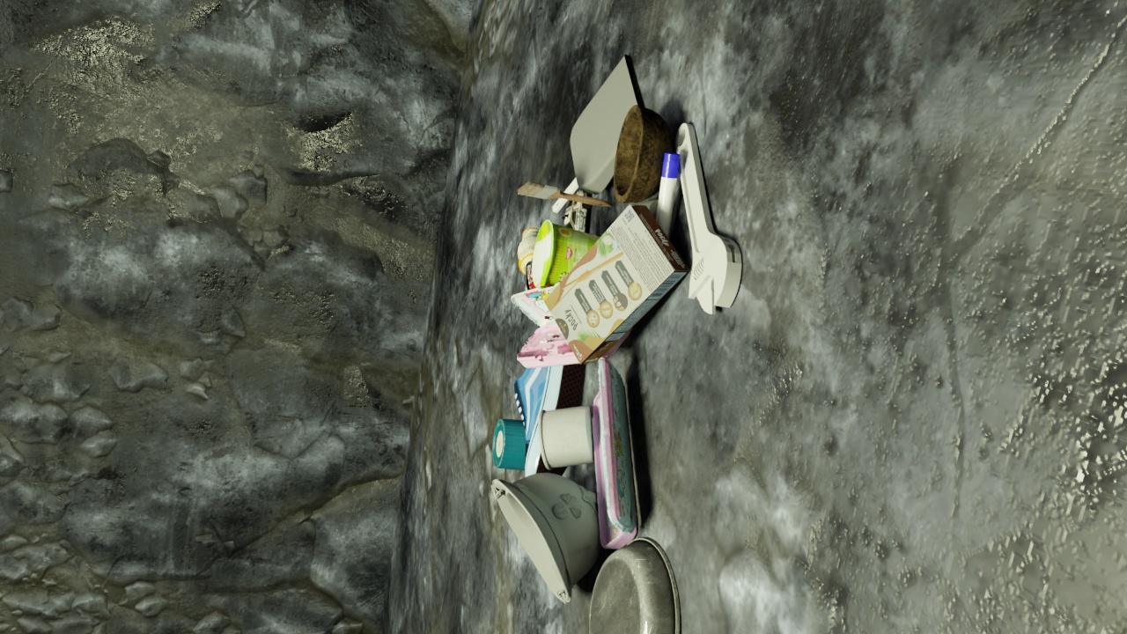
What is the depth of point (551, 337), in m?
1.077
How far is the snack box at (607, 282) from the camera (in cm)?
99.0
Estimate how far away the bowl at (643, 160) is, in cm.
101.5
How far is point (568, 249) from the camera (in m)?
1.118
